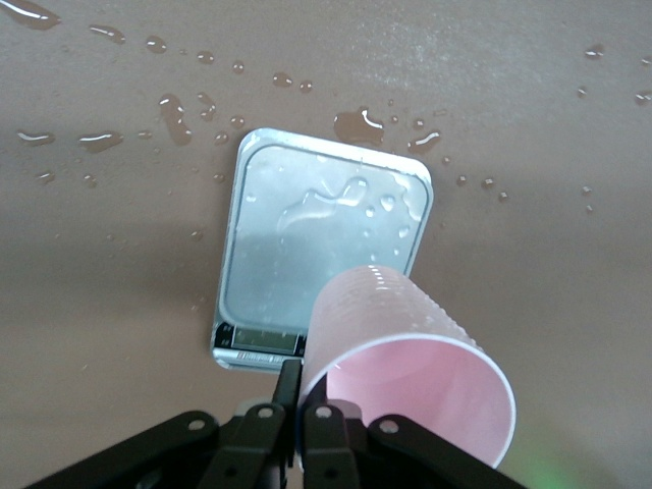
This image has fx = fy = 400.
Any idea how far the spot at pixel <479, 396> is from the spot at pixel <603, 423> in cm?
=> 43.3 cm
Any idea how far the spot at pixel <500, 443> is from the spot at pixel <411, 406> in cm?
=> 5.2 cm
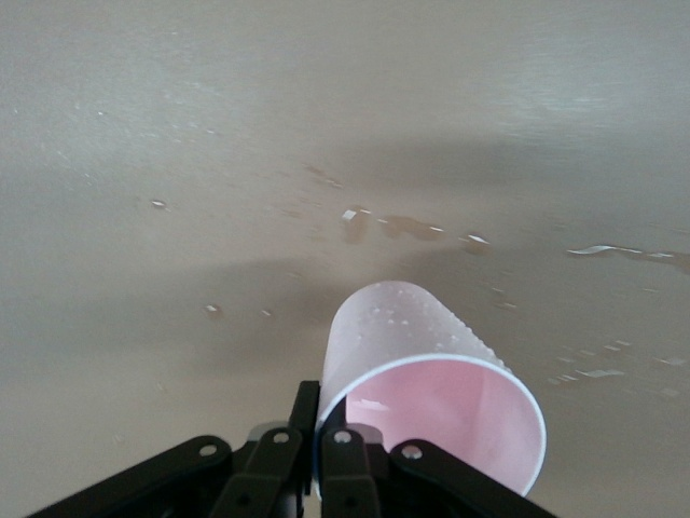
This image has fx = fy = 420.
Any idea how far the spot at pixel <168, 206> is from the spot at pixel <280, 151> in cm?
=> 8.0 cm
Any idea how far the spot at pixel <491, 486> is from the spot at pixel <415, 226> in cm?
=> 19.8 cm
